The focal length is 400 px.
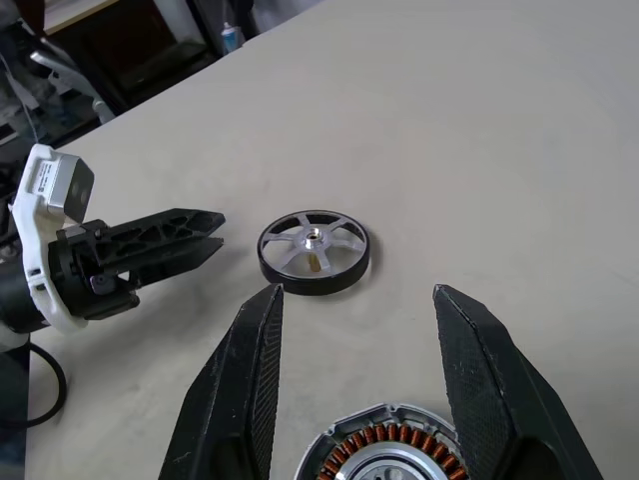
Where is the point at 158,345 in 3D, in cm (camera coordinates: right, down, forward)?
(-10.9, 7.4, 27.3)

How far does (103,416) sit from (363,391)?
0.561 feet

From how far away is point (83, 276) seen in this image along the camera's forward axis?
0.731 feet

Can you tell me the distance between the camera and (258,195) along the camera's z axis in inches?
13.73

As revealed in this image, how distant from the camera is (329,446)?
16.9 centimetres

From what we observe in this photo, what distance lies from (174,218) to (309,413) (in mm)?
140

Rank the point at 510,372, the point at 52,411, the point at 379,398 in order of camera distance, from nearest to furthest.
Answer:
the point at 510,372, the point at 379,398, the point at 52,411

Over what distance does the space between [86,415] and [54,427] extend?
0.023 m

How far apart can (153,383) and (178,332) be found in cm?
3.6

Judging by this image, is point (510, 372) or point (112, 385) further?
point (112, 385)

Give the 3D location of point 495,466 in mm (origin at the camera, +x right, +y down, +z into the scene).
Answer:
(30, 38, 65)

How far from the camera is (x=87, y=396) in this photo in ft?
0.864

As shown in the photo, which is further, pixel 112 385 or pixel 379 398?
pixel 112 385

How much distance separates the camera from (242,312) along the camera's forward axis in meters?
0.083

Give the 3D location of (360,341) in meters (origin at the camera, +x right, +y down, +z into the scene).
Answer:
(0.027, 0.060, 0.231)

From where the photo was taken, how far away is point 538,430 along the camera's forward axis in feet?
0.198

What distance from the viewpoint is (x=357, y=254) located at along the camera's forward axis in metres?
0.266

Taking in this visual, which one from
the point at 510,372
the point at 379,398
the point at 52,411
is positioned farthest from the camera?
the point at 52,411

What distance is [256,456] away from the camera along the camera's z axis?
6.4 centimetres

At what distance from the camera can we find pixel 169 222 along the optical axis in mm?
241

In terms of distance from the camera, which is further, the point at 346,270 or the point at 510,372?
the point at 346,270

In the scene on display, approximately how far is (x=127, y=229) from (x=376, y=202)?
0.566 ft
